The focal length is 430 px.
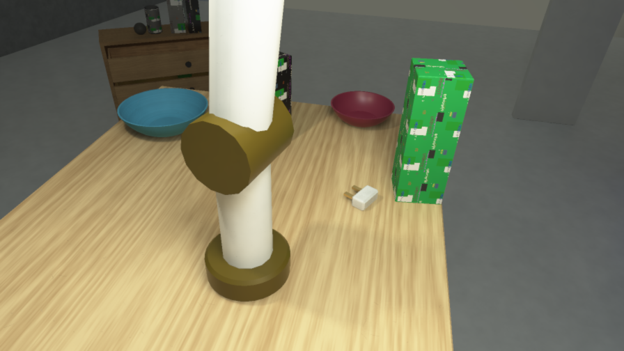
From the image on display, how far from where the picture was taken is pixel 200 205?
0.64 m

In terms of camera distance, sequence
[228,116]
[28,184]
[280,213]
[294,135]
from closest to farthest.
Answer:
[228,116] → [280,213] → [294,135] → [28,184]

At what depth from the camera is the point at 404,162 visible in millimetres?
622

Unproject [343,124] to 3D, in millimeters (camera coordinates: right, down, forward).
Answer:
(63, -102, 863)

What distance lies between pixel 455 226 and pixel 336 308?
1643 millimetres

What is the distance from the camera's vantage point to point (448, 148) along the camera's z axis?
605 mm

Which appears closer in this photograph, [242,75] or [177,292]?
[242,75]

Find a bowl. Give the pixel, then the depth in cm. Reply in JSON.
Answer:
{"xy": [162, 111], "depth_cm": 86.1}

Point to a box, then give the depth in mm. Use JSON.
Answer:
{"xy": [430, 129], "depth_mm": 589}

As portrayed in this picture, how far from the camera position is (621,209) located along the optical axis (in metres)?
2.16

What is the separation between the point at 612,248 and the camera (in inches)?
75.74

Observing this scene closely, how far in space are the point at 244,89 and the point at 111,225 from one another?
0.35 metres

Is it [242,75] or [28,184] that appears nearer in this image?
[242,75]

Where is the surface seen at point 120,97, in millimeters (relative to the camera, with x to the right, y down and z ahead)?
(-875, -357, 1974)

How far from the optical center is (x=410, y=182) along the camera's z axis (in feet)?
2.10

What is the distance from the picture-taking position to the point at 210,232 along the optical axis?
59.5 centimetres

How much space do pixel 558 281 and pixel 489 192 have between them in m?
0.60

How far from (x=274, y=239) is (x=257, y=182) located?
12.7cm

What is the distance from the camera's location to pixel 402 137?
0.64 m

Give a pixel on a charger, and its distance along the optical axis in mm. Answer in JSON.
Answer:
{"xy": [362, 196], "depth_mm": 642}
